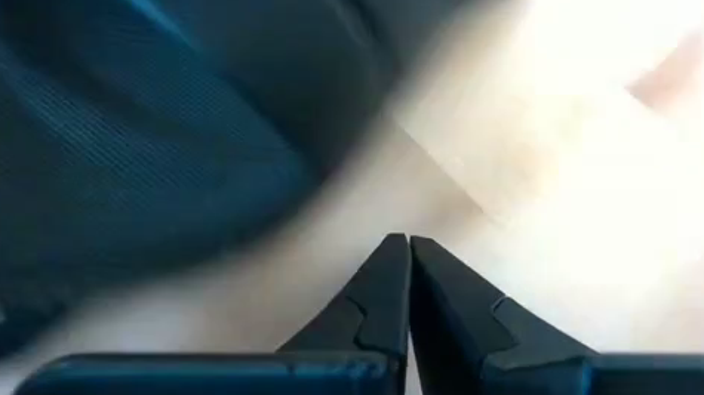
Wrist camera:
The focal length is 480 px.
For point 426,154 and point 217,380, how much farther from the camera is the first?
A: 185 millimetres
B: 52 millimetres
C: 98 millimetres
C
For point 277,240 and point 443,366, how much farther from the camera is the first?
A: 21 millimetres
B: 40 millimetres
B
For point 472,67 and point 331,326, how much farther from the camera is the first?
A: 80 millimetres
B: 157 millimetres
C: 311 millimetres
A
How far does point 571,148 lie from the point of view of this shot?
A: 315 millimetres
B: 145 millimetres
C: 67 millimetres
B
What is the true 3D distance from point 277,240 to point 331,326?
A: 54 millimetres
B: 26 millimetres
A
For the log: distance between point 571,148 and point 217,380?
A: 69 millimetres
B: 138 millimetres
B
